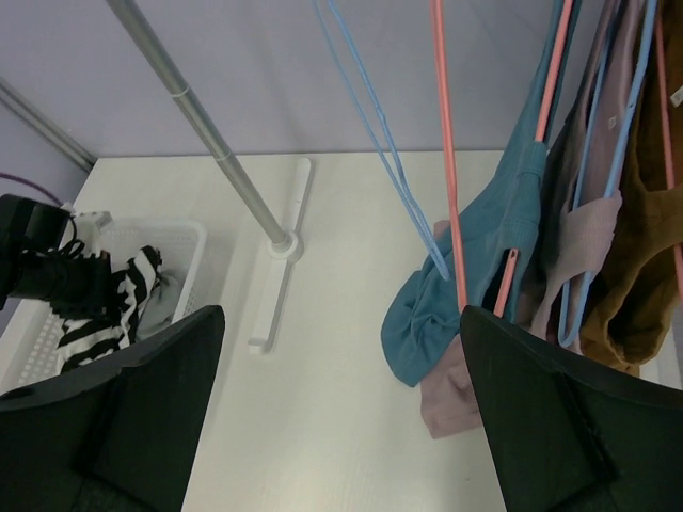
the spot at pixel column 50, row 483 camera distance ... 2.5 in
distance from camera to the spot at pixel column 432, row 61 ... 22.9 in
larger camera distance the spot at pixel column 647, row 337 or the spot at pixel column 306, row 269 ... the spot at pixel column 306, row 269
